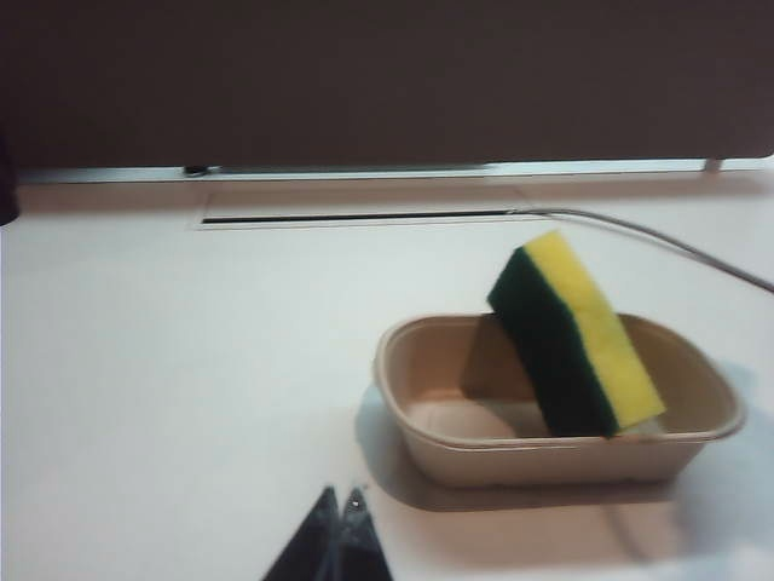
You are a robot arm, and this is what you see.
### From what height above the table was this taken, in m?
About 0.232 m

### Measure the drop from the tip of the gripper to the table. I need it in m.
About 0.151 m

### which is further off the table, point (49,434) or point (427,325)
Point (427,325)

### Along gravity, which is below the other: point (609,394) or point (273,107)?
Point (609,394)

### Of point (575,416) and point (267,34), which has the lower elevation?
Point (575,416)

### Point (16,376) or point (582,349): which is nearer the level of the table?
Point (16,376)

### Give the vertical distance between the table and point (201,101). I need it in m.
About 0.097 m

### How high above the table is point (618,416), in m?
About 0.060 m

